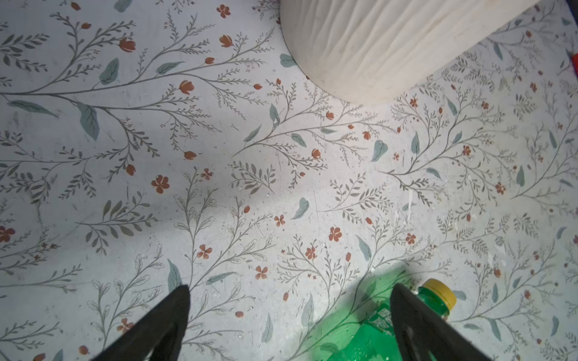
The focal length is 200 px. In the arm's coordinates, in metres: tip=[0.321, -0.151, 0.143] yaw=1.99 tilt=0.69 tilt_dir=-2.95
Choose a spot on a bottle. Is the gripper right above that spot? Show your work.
Bottle: pixel (372, 344)
Spot straight below the gripper: (264, 257)
Offset right in the picture ≈ 0.101 m
Offset up in the picture ≈ -0.072 m
Picture right, in the arm's axes = (cos(yaw), sin(yaw)) = (cos(1.99), sin(1.99)) = (-0.407, 0.913)
Picture up, in the arm's axes = (-sin(yaw), cos(yaw)) = (-0.913, -0.407)
Move = offset right * picture right + offset up * picture up = 0.101 * (-0.407, 0.913) + (-0.072) * (-0.913, -0.407) = (0.025, 0.122) m
New position = tip + move = (0.321, -0.151) + (0.025, 0.122) = (0.346, -0.029) m
Distance to move = sqrt(0.025^2 + 0.122^2) = 0.125 m
Lined up (within 0.02 m)? 0.125 >= 0.02, so no
